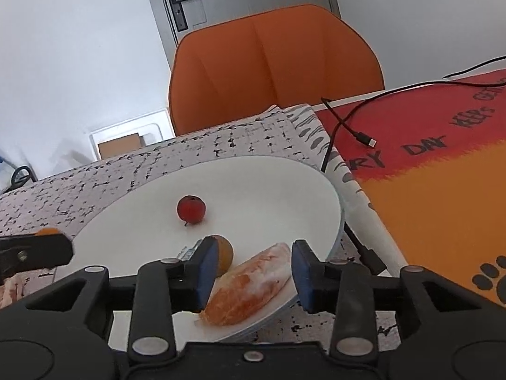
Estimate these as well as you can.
Query: If you crop this photo a little at a time from the bottom edge, which of the peeled segment or the red fruit near (190, 209) gets cut off first?
(A) the red fruit
(B) the peeled segment
Result: B
Query: If the image is read out row by row starting from the top, is the peeled segment reached before the red fruit near (190, 209)?
(A) yes
(B) no
Result: B
